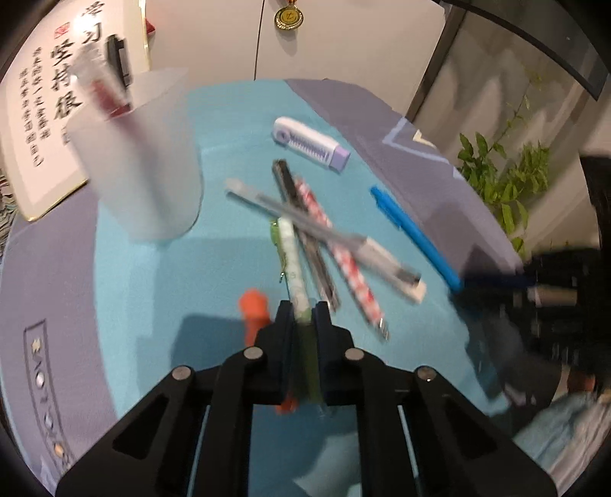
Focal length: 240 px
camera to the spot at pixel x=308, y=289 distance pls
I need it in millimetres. 138 mm
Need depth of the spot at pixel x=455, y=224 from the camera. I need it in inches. 7.8 in
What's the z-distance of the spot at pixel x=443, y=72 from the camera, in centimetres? 52.4 cm
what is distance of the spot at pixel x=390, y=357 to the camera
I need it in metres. 0.123 m
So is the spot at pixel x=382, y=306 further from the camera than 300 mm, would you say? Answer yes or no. no
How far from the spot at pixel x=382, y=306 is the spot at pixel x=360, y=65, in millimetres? 645 mm
